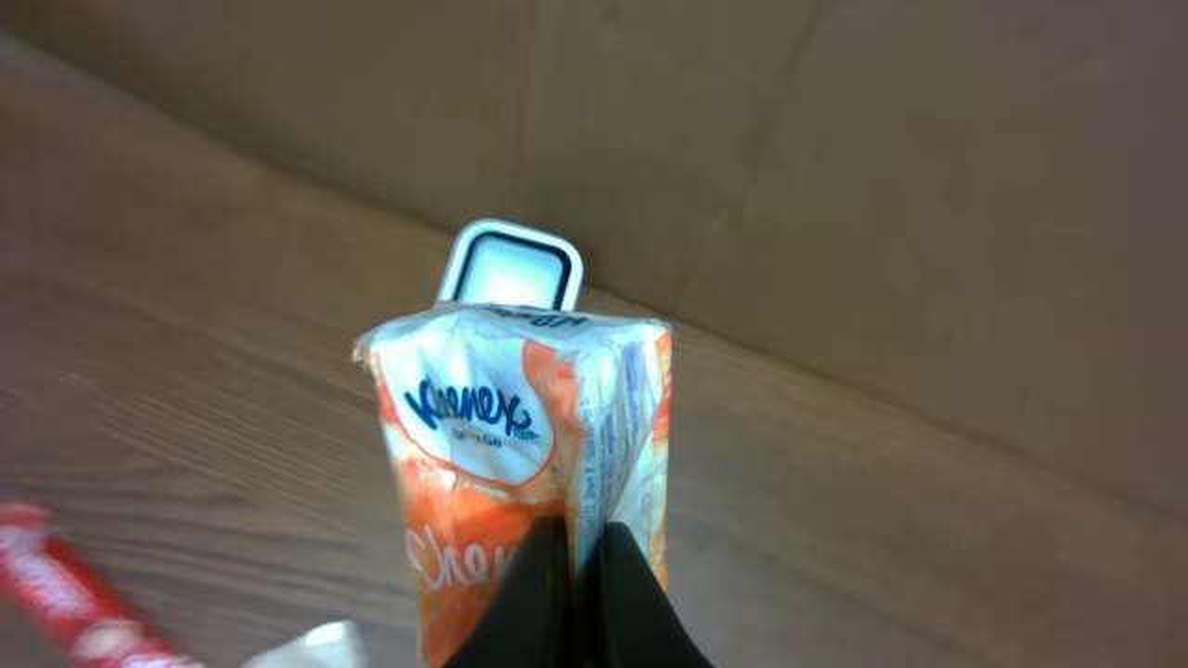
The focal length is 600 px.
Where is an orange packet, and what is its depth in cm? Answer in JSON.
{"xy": [526, 390], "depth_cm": 9.1}
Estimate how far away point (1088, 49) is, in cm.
26.3
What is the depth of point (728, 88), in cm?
33.8
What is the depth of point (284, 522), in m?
0.386
